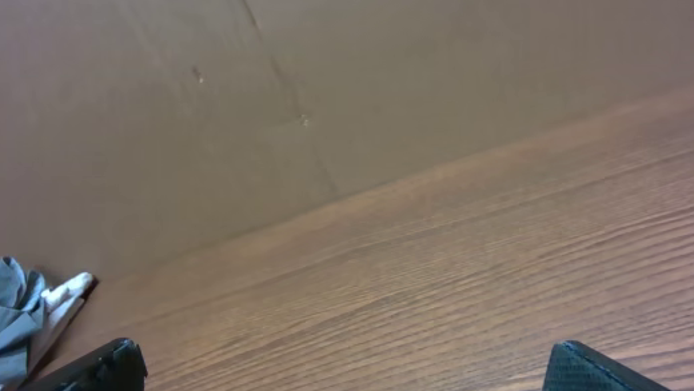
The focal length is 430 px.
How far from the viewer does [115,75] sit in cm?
57.1

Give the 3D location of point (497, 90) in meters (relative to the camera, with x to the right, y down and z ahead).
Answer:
(0.195, -0.137, 0.565)

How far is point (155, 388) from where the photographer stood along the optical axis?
0.42 meters

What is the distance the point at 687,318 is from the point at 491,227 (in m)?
0.19

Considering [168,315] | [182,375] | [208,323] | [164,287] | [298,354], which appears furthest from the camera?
[164,287]

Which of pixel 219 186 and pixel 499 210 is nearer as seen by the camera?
pixel 499 210

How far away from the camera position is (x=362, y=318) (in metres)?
0.40

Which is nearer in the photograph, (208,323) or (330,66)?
(208,323)

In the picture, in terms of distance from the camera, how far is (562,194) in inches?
17.36

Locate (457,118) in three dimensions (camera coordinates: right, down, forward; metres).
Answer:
(0.148, -0.104, 0.584)

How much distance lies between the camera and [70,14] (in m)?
0.54

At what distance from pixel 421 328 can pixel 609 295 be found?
0.14m

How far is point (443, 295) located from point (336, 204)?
0.29 meters

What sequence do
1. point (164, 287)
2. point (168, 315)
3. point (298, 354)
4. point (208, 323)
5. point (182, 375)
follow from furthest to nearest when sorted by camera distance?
point (164, 287) → point (168, 315) → point (208, 323) → point (182, 375) → point (298, 354)

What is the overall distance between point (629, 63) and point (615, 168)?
188 mm

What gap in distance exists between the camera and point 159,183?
25.42 inches

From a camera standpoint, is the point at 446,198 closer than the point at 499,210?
No

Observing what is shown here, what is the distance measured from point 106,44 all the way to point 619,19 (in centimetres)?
63.7

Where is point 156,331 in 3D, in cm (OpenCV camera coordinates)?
(-23.2, 16.6, 52.1)

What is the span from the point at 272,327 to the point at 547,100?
0.45m

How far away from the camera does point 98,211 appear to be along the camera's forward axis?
67.4 centimetres

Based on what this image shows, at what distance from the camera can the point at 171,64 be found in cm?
56.3

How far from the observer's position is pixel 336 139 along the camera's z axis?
60.5cm
